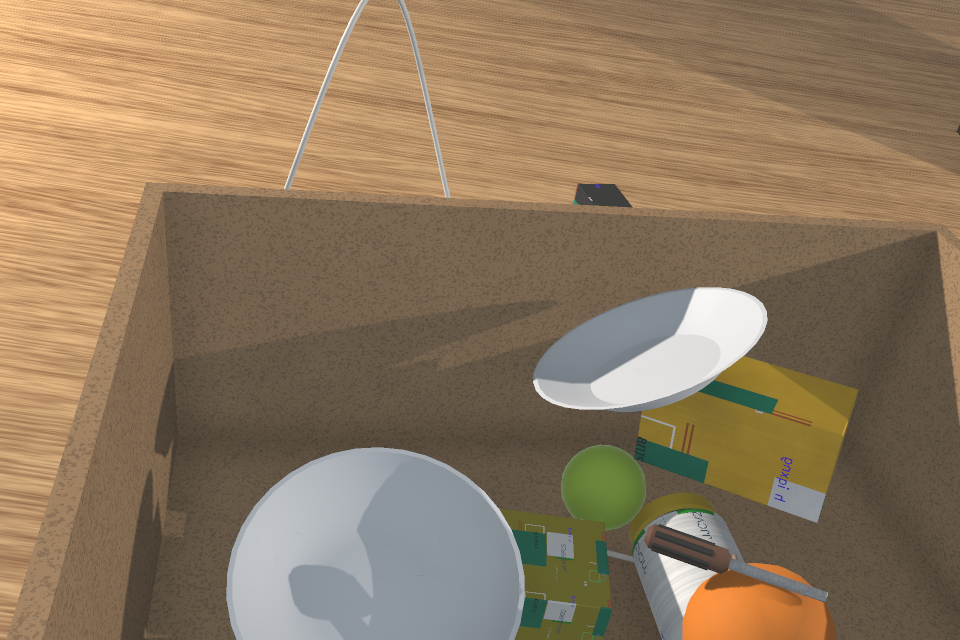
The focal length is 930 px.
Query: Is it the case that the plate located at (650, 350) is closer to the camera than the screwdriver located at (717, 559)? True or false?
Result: False.
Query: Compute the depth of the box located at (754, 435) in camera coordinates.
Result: Its depth is about 611 mm.
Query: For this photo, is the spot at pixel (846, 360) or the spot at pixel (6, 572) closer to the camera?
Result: Pretty sure it's the spot at pixel (6, 572).
